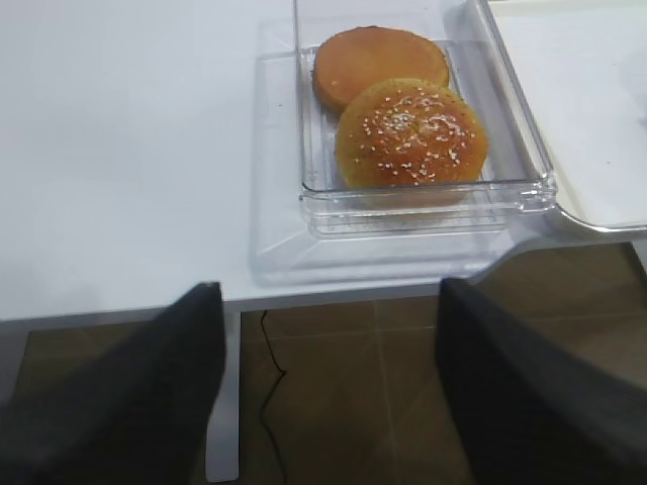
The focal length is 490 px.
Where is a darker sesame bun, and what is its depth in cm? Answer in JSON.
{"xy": [411, 134], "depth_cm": 27.4}
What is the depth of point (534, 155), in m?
0.282
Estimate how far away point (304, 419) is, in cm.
104.3
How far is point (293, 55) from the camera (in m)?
0.395
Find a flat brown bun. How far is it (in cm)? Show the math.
Position in the image: (380, 64)
Opposite edges: (314, 79), (438, 46)
Apparent size = sqrt((438 - 314)**2 + (79 - 46)**2) = 128 px
True size ~ 9.5 cm
Distance from the camera = focal length * true size / apparent size = 490 * 9.5 / 128 = 36.4 cm
